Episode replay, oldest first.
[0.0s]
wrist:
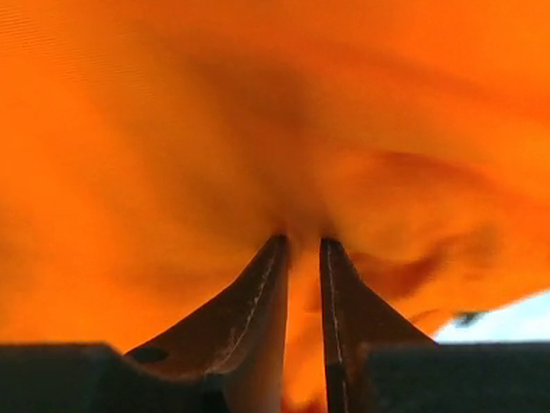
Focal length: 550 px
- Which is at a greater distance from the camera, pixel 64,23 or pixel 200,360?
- pixel 64,23
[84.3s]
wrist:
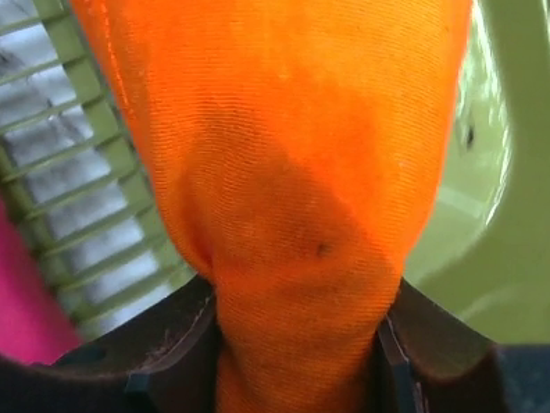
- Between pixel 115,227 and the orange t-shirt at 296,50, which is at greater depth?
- pixel 115,227
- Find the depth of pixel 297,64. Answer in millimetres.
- approximately 78 millimetres
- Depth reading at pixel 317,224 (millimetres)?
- approximately 83 millimetres
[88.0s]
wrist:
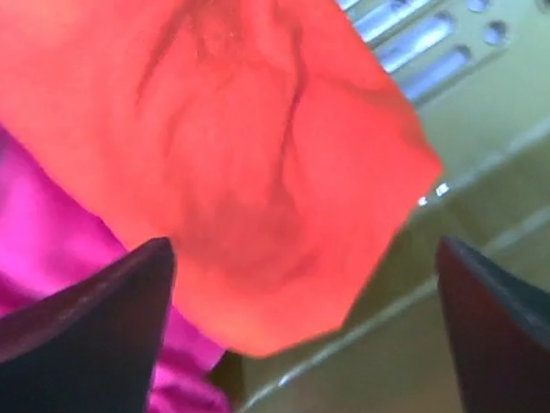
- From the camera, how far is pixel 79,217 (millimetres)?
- approximately 192 millimetres
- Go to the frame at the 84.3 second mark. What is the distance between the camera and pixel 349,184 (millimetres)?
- approximately 82 millimetres
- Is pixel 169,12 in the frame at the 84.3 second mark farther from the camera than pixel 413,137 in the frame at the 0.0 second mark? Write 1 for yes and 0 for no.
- 0
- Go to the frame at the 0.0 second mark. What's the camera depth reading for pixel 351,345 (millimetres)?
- approximately 78 millimetres
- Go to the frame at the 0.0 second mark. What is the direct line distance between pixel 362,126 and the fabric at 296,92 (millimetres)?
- approximately 17 millimetres
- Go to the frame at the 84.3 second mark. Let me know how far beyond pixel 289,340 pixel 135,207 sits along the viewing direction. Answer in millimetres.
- approximately 166 millimetres
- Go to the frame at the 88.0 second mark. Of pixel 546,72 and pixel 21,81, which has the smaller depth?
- pixel 21,81
